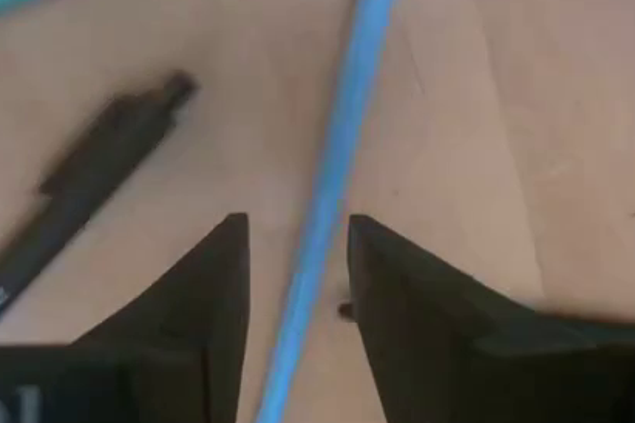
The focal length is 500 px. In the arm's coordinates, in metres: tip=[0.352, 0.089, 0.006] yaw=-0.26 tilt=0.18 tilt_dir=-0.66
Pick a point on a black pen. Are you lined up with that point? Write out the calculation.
Black pen: at (70, 212)
Going straight down, the gripper lands at: (287, 189)
Gap right in the picture ≈ -0.053 m
Gap up in the picture ≈ 0.001 m
Picture right, in the arm's axes = (cos(yaw), sin(yaw)) = (cos(-0.26), sin(-0.26)) = (0.966, -0.257)
Picture up, in the arm's axes = (-sin(yaw), cos(yaw)) = (0.257, 0.966)
Move = gap right × picture right + gap up × picture up = -0.053 × (0.966, -0.257) + 0.001 × (0.257, 0.966) = (-0.051, 0.015) m
Target = tip + move = (0.352, 0.089) + (-0.051, 0.015) = (0.301, 0.104) m
Length of the move = √((-0.051)² + 0.015²) = 0.053 m
Lined up (within 0.02 m)? 0.053 ≥ 0.02, so no
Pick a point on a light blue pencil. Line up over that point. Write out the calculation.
Light blue pencil: at (348, 124)
Going straight down, the gripper lands at: (287, 189)
Gap right in the picture ≈ 0.014 m
Gap up in the picture ≈ 0.017 m
Picture right, in the arm's axes = (cos(yaw), sin(yaw)) = (cos(-0.26), sin(-0.26)) = (0.966, -0.257)
Picture up, in the arm's axes = (-sin(yaw), cos(yaw)) = (0.257, 0.966)
Move = gap right × picture right + gap up × picture up = 0.014 × (0.966, -0.257) + 0.017 × (0.257, 0.966) = (0.018, 0.013) m
Target = tip + move = (0.352, 0.089) + (0.018, 0.013) = (0.370, 0.102) m
Length of the move = √(0.018² + 0.013²) = 0.022 m
Lined up to begin with (within 0.02 m)? 0.022 ≥ 0.02, so no
